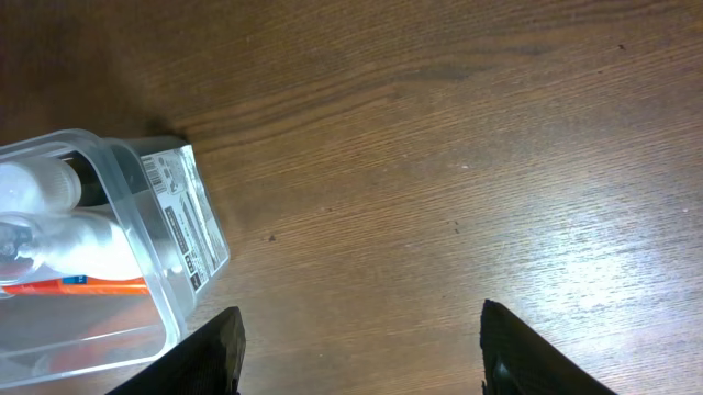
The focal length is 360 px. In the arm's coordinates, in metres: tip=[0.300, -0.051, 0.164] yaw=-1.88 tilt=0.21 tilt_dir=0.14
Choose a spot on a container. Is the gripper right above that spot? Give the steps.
Container: at (93, 347)
Spot straight below the gripper: (371, 187)
Offset right in the image ≈ -0.191 m
Offset up in the image ≈ -0.108 m
Image right, in the arm's axes = (cos(yaw), sin(yaw)) = (cos(-1.88), sin(-1.88)) = (-0.304, -0.953)
Image up, in the arm's axes = (-sin(yaw), cos(yaw)) = (0.953, -0.304)
Move = offset right × image right + offset up × image up = -0.191 × (-0.304, -0.953) + (-0.108) × (0.953, -0.304) = (-0.045, 0.215) m
Target = tip + move = (0.300, -0.051) + (-0.045, 0.215) = (0.255, 0.164) m
Length of the move = √((-0.045)² + 0.215²) = 0.220 m
Lined up (within 0.02 m)? 0.220 ≥ 0.02, so no
